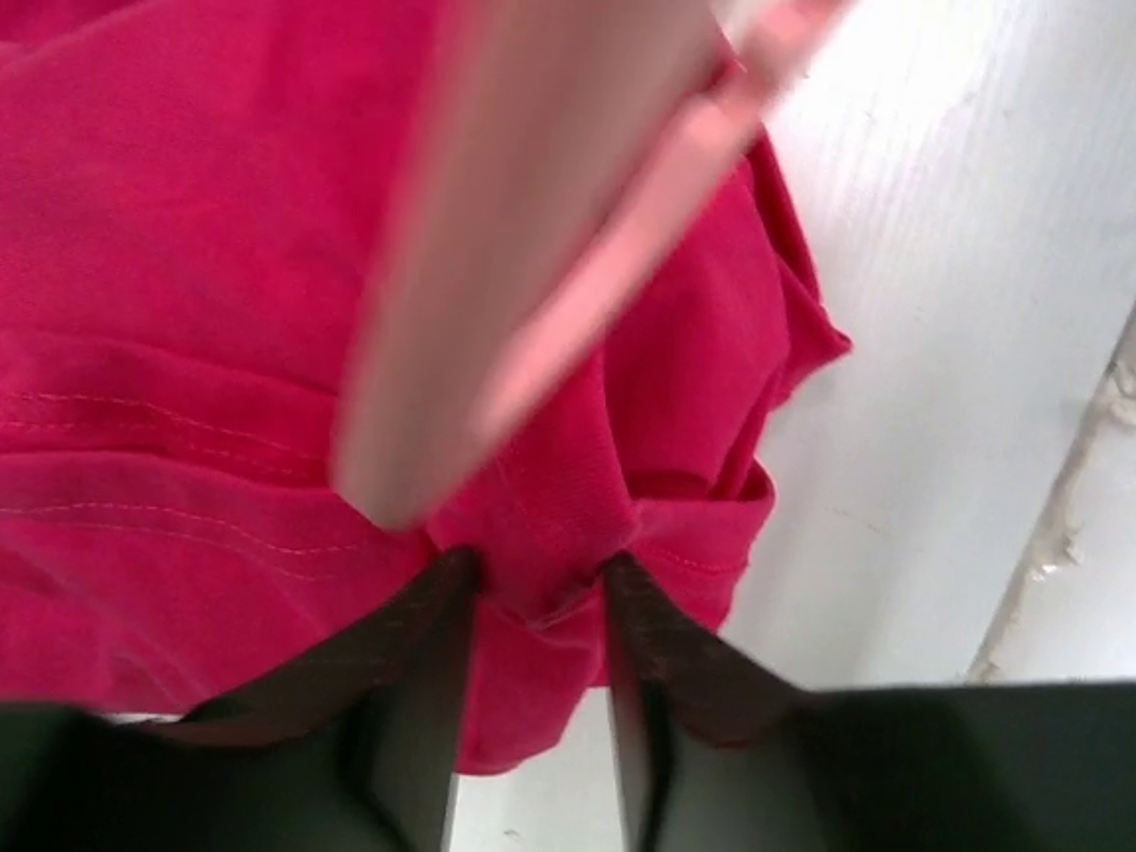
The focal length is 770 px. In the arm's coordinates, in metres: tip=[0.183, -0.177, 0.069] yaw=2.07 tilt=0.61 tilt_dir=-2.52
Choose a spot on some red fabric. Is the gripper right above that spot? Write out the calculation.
Red fabric: at (160, 172)
Going straight down, the gripper lands at: (533, 564)
Gap right in the image: about -0.067 m
Gap up in the image: about 0.073 m
Image right, in the arm's axes = (cos(yaw), sin(yaw)) = (cos(2.07), sin(2.07)) = (-0.479, 0.878)
Image up, in the arm's axes = (-sin(yaw), cos(yaw)) = (-0.878, -0.479)
Move = gap right * image right + gap up * image up = -0.067 * (-0.479, 0.878) + 0.073 * (-0.878, -0.479) = (-0.032, -0.094) m
Target = tip + move = (0.183, -0.177) + (-0.032, -0.094) = (0.151, -0.271) m
Distance to move = sqrt((-0.032)^2 + (-0.094)^2) = 0.099 m
Lined up (within 0.02 m)? 0.099 >= 0.02, so no
